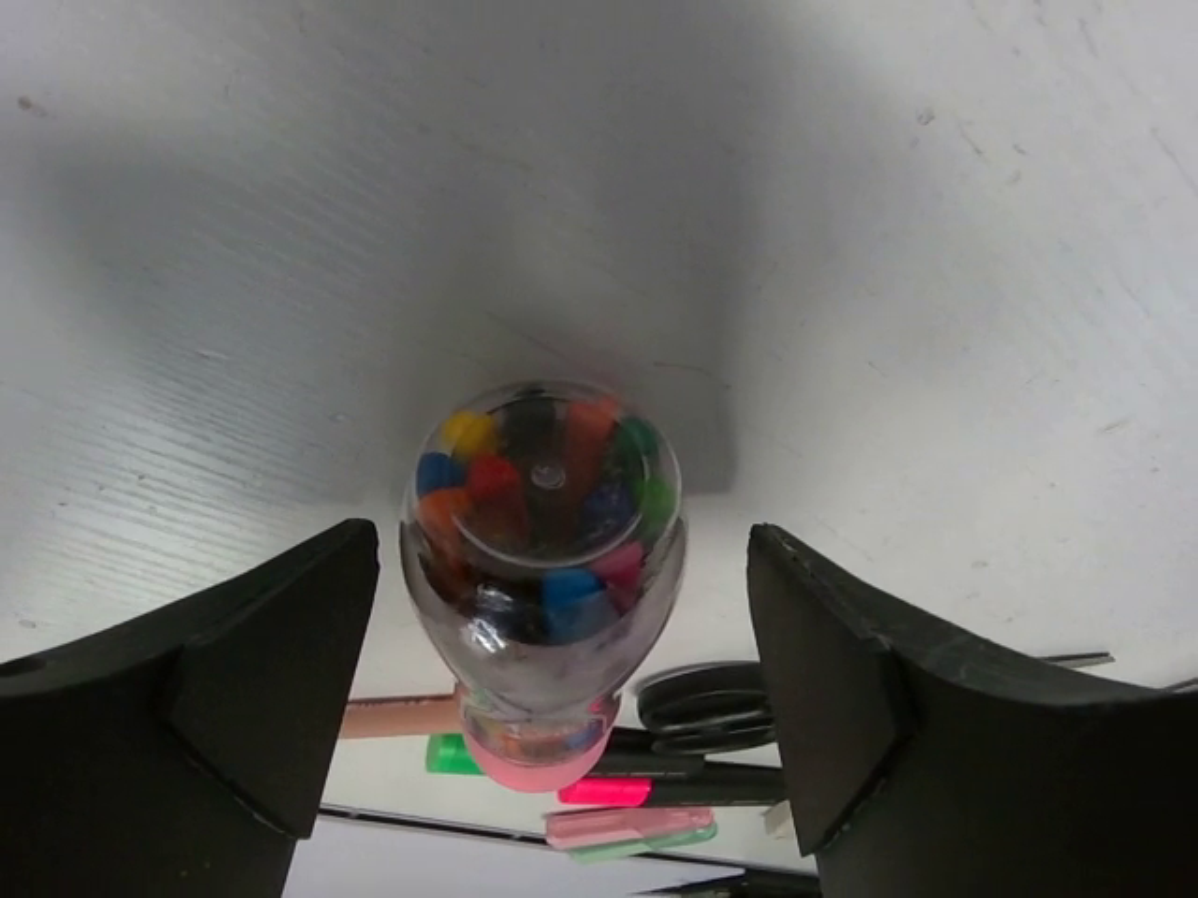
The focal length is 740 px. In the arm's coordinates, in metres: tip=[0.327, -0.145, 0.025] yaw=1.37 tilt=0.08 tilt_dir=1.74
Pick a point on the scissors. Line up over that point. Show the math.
Scissors: pixel (708, 709)
Going straight down, the gripper lands at: (558, 538)
Error right in the image ≈ 0.047 m
Error up in the image ≈ -0.122 m
Image right, in the arm's axes = (cos(yaw), sin(yaw)) = (cos(1.37), sin(1.37)) = (0.199, 0.980)
Image up, in the arm's axes = (-sin(yaw), cos(yaw)) = (-0.980, 0.199)
Move = error right × image right + error up × image up = 0.047 × (0.199, 0.980) + (-0.122) × (-0.980, 0.199) = (0.129, 0.022) m
New position = tip + move = (0.327, -0.145) + (0.129, 0.022) = (0.456, -0.123) m
Distance to move = √(0.129² + 0.022²) = 0.131 m
Lined up to begin with (within 0.02 m)? 0.131 ≥ 0.02, so no
